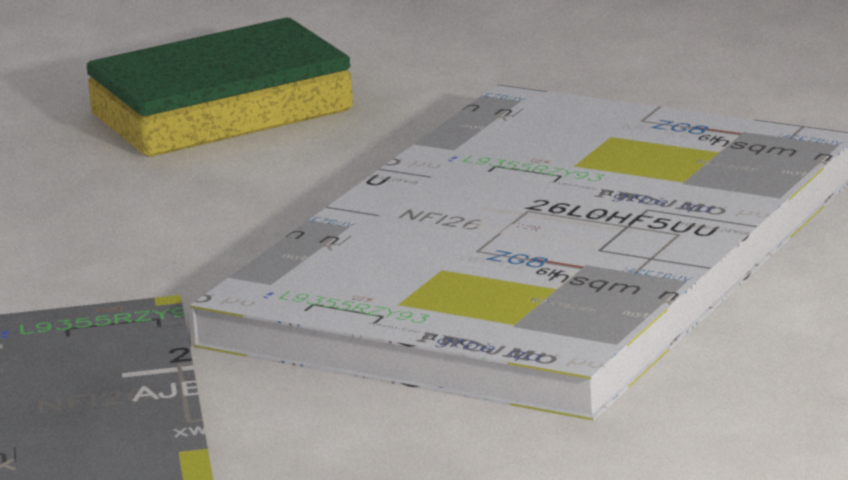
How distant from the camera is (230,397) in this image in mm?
1200

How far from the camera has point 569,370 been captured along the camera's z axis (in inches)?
45.89

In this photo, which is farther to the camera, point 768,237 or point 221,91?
point 221,91

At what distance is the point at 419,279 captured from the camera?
48.91 inches

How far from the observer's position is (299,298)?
1.233 metres

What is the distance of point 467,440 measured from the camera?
1.159 metres

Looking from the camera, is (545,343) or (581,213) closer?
(545,343)

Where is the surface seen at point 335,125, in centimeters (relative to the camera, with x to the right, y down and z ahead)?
(-3.6, -4.7, 143.2)

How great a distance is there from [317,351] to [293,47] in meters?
0.263

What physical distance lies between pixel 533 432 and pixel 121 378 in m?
0.145

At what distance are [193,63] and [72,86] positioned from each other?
0.252 feet

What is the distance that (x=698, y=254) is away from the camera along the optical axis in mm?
1248

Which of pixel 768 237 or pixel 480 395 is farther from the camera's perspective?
pixel 768 237

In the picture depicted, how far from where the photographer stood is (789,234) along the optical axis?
1.298m

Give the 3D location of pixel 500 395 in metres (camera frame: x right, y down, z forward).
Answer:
(0.026, 0.053, 1.184)

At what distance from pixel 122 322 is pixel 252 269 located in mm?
53

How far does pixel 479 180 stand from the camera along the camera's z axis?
1324 mm
